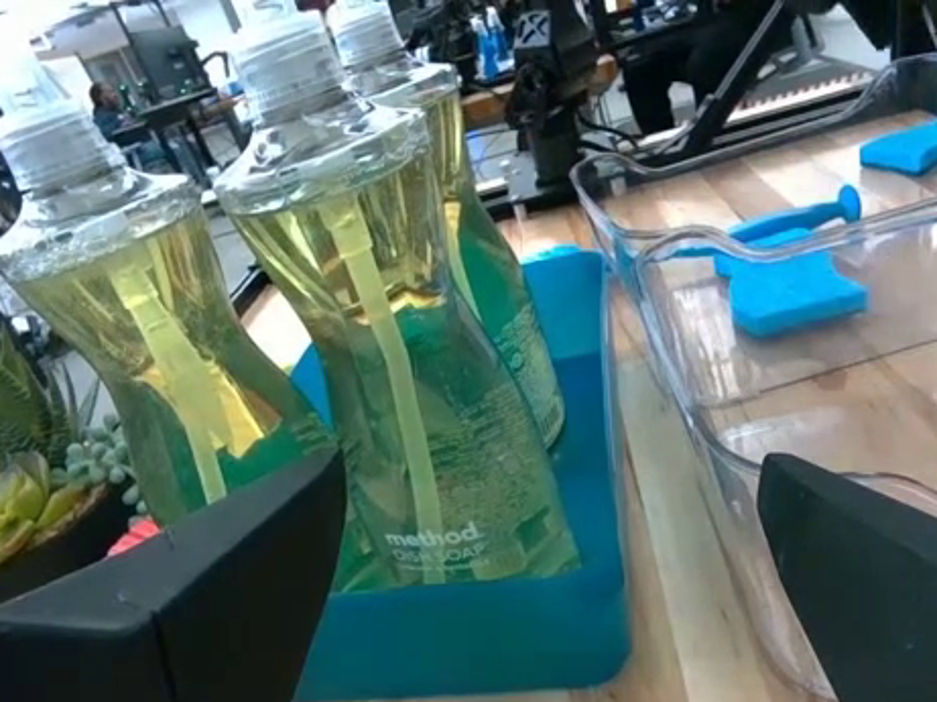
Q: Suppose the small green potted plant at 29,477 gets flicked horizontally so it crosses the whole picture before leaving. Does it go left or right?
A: Right
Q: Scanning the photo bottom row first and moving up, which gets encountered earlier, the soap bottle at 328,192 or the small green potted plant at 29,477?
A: The small green potted plant
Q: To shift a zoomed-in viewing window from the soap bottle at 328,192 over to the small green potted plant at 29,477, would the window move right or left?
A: Left
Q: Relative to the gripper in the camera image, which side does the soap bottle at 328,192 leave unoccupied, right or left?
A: Right
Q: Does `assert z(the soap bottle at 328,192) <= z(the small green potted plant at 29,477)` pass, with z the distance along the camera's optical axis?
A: Yes
